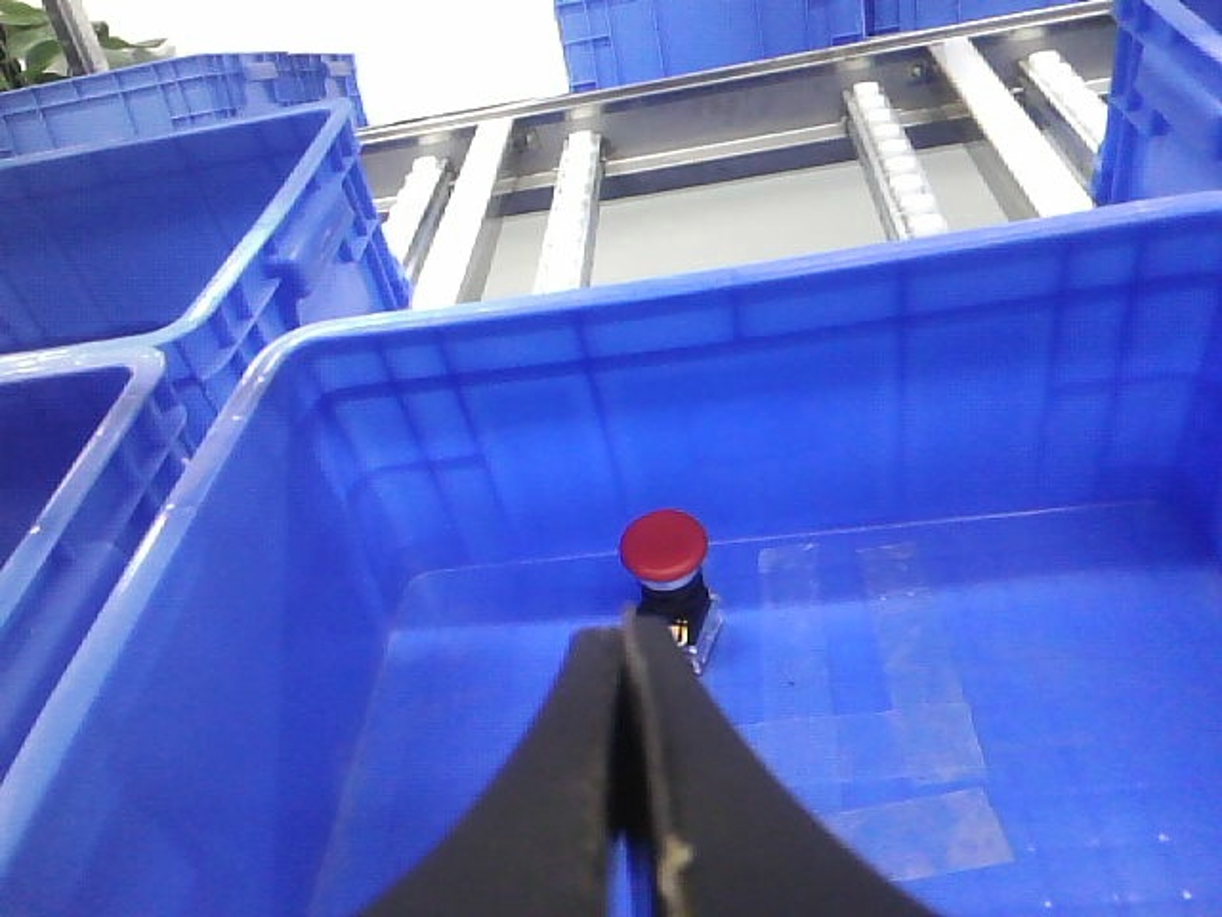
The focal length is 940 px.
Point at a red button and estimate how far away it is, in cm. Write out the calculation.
Location: (663, 545)
Edge pixels: (621, 545), (707, 545)
Size in pixels = 707 - 621 = 86 px
Real size ≈ 3.7 cm
Distance = focal length * real size / size in pixels = 940 * 3.7 / 86 = 40.4 cm
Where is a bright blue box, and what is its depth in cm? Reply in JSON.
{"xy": [940, 447], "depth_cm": 44.9}
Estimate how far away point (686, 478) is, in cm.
47.1
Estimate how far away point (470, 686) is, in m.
0.462
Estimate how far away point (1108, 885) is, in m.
0.345
